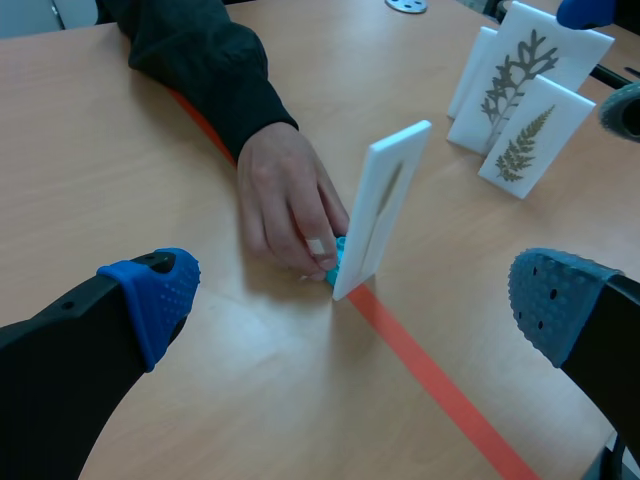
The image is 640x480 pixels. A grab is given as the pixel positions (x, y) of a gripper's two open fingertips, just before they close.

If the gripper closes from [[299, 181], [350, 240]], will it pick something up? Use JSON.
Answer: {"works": false, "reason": "misses"}

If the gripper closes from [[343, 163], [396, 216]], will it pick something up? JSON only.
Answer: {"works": true}

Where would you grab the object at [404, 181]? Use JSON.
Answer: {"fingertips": [[346, 162], [432, 194]]}

